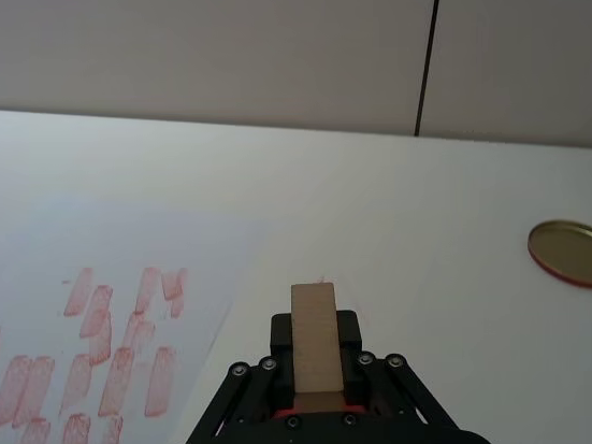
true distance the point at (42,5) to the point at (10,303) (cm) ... 31.9
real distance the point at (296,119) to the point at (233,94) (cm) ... 7.3
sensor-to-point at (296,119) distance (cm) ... 46.6
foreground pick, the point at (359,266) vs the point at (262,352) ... point at (262,352)
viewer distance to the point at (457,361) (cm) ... 25.0
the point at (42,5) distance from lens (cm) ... 43.0
